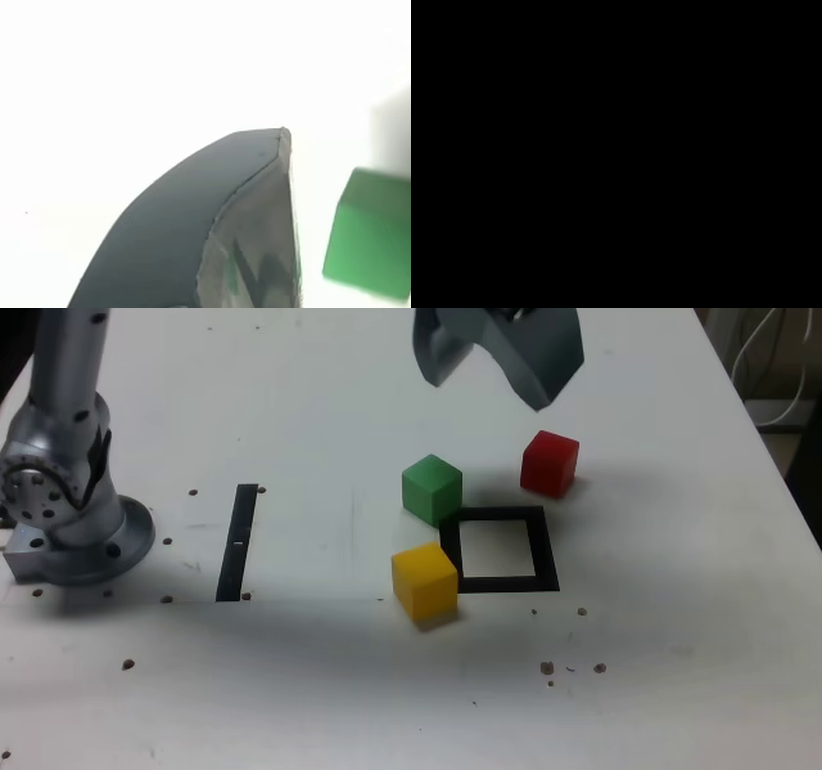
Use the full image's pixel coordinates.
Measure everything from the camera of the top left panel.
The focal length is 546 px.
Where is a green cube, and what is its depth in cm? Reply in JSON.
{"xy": [376, 233], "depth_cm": 23.0}
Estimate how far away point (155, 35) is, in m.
0.265
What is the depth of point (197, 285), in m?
0.078
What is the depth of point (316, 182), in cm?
27.4
